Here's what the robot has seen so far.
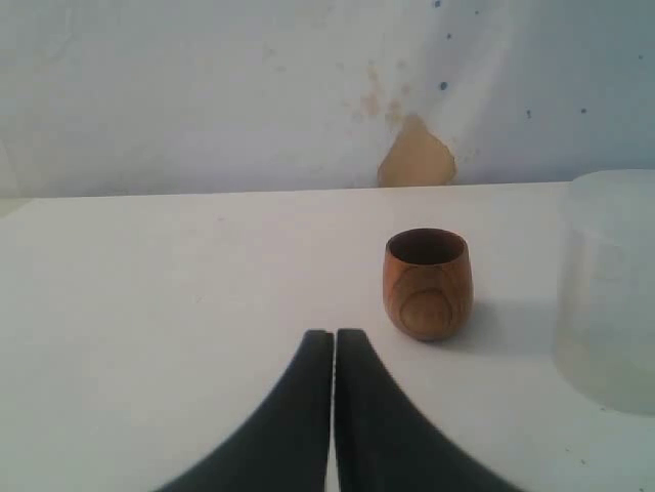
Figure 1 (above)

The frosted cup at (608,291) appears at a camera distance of 44.1 cm.
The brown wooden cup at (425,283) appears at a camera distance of 38.8 cm.
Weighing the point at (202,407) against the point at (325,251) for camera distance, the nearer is the point at (202,407).
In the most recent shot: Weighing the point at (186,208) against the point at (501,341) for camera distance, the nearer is the point at (501,341).
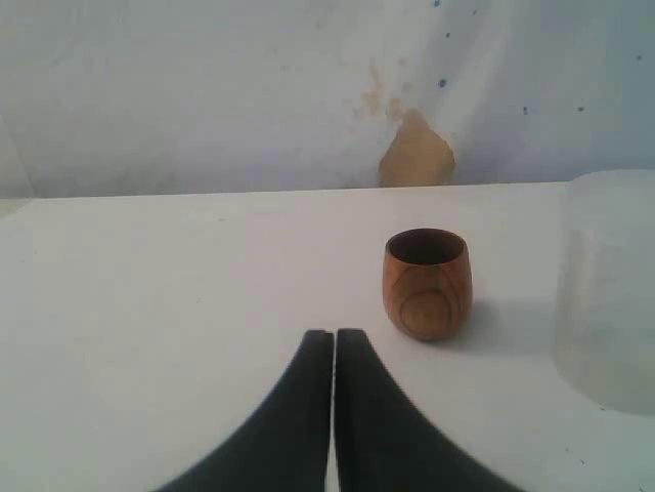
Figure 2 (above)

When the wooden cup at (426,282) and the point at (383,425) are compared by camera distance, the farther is the wooden cup at (426,282).
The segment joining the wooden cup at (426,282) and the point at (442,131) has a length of 39.8 cm.
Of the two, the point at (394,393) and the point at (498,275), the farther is the point at (498,275).
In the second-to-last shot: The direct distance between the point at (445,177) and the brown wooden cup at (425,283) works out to 40.5 cm.
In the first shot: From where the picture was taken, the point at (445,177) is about 76.3 cm away.
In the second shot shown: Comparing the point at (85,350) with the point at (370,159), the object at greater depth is the point at (370,159).
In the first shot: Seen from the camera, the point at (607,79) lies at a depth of 66.9 cm.
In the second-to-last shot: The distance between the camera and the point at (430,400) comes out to 36.7 cm.
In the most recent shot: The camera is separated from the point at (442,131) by 73.3 cm.
